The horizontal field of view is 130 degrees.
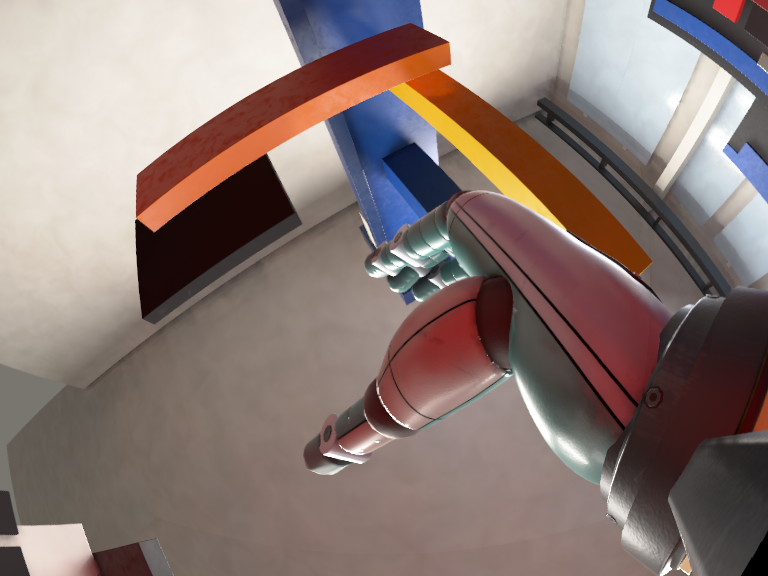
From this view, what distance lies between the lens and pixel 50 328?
257.8 cm

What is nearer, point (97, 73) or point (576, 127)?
point (97, 73)

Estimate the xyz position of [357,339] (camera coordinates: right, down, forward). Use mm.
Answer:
(-259, 503, 3280)

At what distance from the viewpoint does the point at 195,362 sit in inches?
138.34

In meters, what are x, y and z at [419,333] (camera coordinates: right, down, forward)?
(0.010, 0.013, 0.096)

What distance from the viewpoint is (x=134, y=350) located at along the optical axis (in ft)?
12.356

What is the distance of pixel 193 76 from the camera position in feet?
6.015

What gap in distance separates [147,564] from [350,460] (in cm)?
48.9

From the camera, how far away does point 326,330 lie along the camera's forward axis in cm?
337.6

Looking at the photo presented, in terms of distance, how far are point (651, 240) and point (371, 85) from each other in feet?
12.907

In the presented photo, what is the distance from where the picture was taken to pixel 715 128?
1848 mm

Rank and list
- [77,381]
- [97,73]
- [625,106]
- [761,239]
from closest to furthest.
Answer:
[97,73]
[761,239]
[625,106]
[77,381]

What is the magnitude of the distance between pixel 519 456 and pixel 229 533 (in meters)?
3.045

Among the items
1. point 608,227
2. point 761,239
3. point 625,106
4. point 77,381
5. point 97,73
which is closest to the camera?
point 608,227

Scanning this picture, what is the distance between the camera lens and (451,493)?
256.0 cm

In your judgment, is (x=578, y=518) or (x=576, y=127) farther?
(x=576, y=127)

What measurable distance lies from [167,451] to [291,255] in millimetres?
2851

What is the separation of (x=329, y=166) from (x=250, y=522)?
3.768 m

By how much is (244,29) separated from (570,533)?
4.847 m

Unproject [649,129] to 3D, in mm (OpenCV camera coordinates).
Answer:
(2966, -1771, 2672)

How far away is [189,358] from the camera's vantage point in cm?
355.0

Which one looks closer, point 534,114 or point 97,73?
point 97,73

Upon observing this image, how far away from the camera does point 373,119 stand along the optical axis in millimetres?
1256
